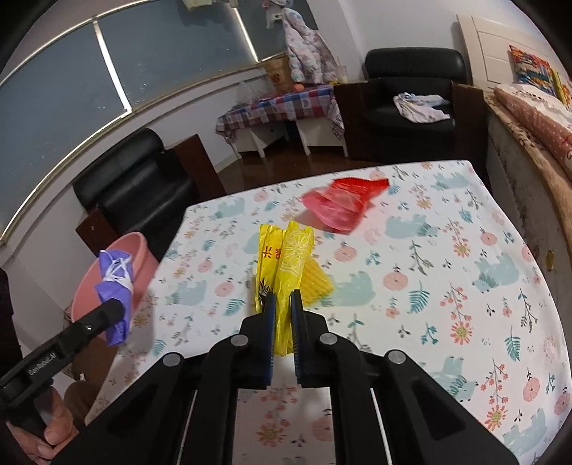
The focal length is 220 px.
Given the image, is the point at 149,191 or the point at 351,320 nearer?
the point at 351,320

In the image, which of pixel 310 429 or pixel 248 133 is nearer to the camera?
pixel 310 429

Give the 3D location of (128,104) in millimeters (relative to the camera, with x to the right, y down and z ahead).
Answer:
(-1279, -1134, 1201)

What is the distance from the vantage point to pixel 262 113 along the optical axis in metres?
1.57

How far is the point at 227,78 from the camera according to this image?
5.809 feet

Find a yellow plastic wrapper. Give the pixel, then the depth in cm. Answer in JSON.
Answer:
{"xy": [291, 258], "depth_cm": 13.8}

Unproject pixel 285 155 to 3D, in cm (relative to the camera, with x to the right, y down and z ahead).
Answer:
(0.7, -78.0, 186.3)

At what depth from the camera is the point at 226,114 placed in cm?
183.0

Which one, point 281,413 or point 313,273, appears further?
point 313,273

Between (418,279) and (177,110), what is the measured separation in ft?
7.04

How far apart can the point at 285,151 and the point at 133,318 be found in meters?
1.96

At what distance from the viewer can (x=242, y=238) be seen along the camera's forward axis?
29.9 centimetres

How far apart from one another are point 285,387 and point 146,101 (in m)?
2.11

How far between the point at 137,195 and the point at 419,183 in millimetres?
1613

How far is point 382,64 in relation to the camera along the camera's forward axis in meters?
1.12

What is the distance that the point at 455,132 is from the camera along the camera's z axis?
2.498 feet

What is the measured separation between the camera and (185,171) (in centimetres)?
114.4

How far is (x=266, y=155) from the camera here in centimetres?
201.8
